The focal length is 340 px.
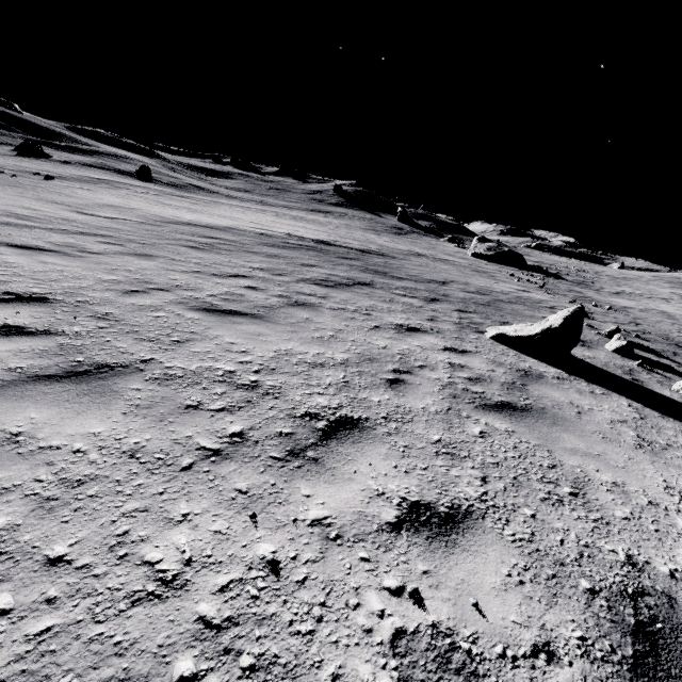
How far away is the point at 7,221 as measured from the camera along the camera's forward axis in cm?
800

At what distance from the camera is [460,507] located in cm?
234

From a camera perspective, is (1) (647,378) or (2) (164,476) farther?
(1) (647,378)

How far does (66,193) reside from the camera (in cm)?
1580

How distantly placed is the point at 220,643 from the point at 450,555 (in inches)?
49.6

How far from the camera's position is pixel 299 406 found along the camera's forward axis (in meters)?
3.12

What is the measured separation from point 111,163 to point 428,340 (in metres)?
51.7

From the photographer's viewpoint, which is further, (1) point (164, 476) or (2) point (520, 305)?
(2) point (520, 305)

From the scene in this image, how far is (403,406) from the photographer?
355cm

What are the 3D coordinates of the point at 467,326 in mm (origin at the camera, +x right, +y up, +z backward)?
(2963, 338, -8000)

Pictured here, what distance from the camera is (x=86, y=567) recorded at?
58.0 inches

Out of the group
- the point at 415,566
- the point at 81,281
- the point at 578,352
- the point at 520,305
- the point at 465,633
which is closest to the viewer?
the point at 465,633

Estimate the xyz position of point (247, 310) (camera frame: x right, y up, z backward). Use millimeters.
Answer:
(-1509, 492, -5520)

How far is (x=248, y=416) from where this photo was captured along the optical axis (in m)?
2.81

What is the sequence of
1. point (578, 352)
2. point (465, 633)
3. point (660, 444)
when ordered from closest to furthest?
1. point (465, 633)
2. point (660, 444)
3. point (578, 352)

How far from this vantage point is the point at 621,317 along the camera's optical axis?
1584 cm

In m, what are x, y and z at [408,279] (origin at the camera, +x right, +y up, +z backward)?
(2.60, 2.36, -13.12)

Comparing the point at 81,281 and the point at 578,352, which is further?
the point at 578,352

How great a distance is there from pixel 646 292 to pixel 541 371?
3970cm

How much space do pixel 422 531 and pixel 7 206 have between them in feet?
45.3

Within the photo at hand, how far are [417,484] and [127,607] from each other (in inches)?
70.4

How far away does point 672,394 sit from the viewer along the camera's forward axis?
634 cm

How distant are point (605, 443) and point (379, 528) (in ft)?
10.6
